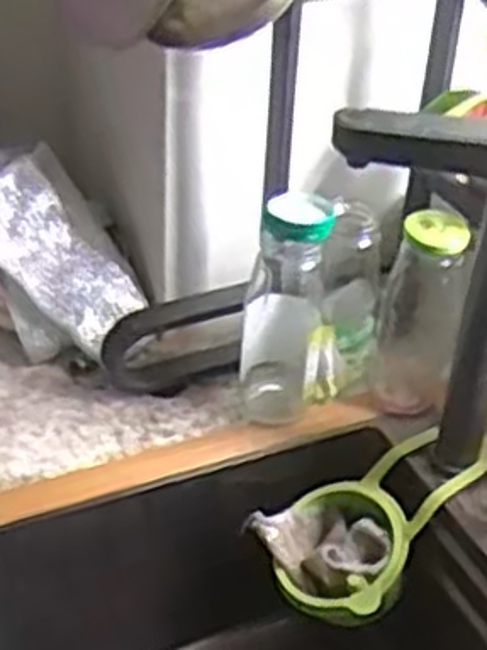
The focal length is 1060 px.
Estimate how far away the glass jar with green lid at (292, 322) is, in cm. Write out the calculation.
Edges: (283, 193), (286, 423)
Actual size ≈ 17.8 cm
Size in the image = √((286 − 283)² + (423 − 193)²) = 230 px
Depth = focal length × actual size ÷ size in the image = 1060 × 17.8 ÷ 230 = 82.0 cm
